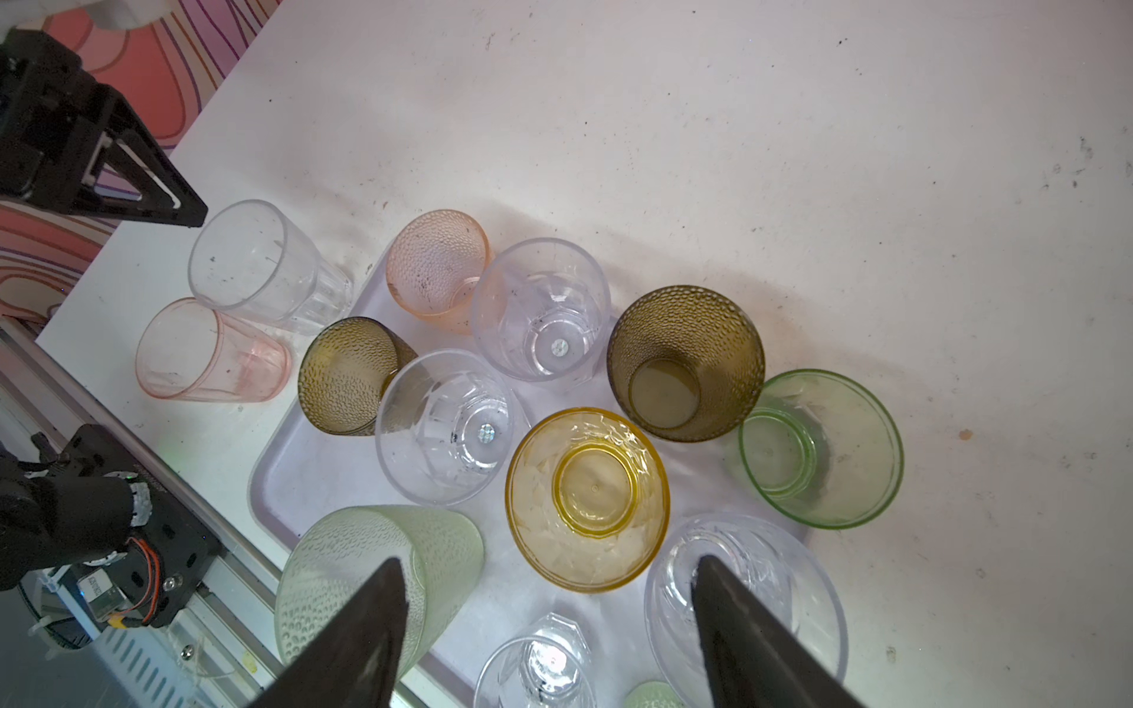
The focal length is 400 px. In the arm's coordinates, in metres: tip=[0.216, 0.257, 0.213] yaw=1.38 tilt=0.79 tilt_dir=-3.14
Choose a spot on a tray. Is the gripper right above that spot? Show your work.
Tray: at (316, 473)
Going straight down, the gripper lands at: (592, 518)
Offset right in the picture ≈ -0.227 m
Offset up in the picture ≈ 0.032 m
Picture right, in the arm's axes = (cos(yaw), sin(yaw)) = (cos(1.38), sin(1.38)) = (0.190, 0.982)
Picture up, in the arm's axes = (-sin(yaw), cos(yaw)) = (-0.982, 0.190)
Move = offset right * picture right + offset up * picture up = -0.227 * (0.190, 0.982) + 0.032 * (-0.982, 0.190) = (-0.075, -0.217) m
Target = tip + move = (0.216, 0.257) + (-0.075, -0.217) = (0.141, 0.040) m
Length of the move = sqrt((-0.075)^2 + (-0.217)^2) = 0.230 m
Lined up (within 0.02 m)? 0.230 >= 0.02, so no
